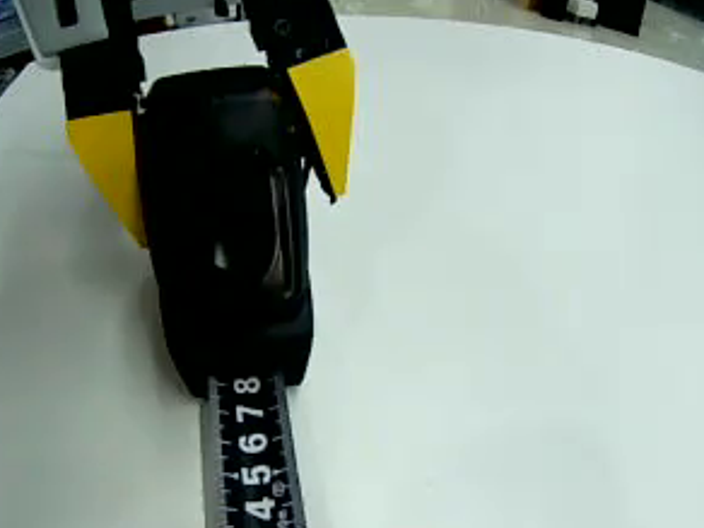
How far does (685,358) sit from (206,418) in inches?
7.85

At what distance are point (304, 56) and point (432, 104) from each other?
0.211 m

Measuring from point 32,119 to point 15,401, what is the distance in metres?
0.265

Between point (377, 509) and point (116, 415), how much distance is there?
0.089m

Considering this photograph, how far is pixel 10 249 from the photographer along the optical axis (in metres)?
0.207

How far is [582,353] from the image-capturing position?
18.5cm

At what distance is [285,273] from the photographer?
13.9 centimetres

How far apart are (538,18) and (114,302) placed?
14.603 ft

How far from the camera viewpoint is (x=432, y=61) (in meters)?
0.414

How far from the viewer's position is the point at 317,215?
0.233 metres

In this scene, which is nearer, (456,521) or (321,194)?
(456,521)

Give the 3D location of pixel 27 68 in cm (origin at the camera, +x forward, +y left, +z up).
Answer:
(42.1, 31.8, 21.7)

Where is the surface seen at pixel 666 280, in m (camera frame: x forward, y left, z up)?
(0.226, -0.162, -0.002)

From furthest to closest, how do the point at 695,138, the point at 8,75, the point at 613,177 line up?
the point at 8,75 → the point at 695,138 → the point at 613,177

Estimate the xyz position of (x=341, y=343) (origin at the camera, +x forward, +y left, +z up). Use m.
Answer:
(0.178, 0.004, -0.028)

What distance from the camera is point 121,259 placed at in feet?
0.671

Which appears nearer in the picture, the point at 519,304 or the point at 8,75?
the point at 519,304

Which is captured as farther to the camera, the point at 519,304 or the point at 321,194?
the point at 321,194

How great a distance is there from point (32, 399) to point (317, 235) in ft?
0.439

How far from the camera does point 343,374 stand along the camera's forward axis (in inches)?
6.63

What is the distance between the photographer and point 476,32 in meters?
0.514

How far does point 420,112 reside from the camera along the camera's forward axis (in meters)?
0.329

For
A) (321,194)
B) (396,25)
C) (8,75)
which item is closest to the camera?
(321,194)
